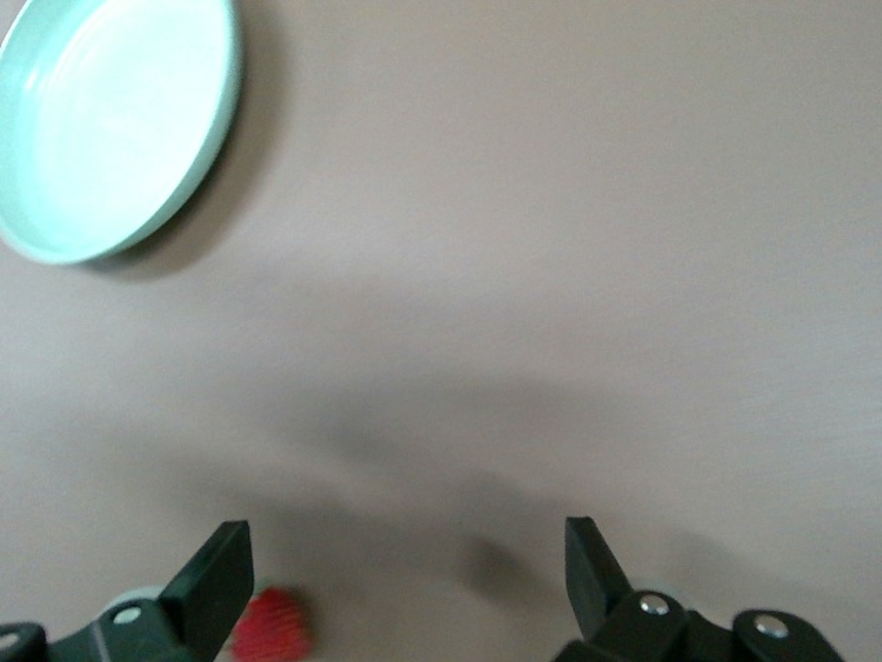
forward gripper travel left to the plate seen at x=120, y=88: 17.4 centimeters
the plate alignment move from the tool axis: 18.0 centimeters to the left, 18.6 centimeters up
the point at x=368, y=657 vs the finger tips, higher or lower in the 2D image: lower
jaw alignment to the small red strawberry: 6.4 centimeters to the left, 7.7 centimeters down
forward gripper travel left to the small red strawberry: 5.6 centimeters
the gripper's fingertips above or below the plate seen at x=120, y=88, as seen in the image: below
